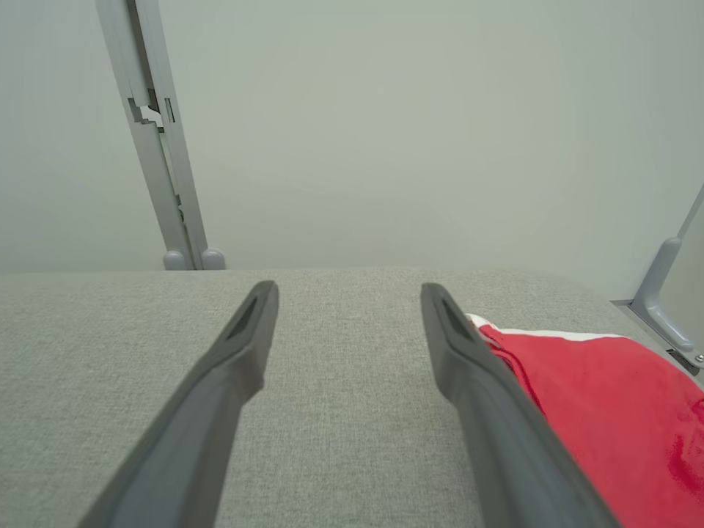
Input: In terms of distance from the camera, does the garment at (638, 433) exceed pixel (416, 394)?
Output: Nope
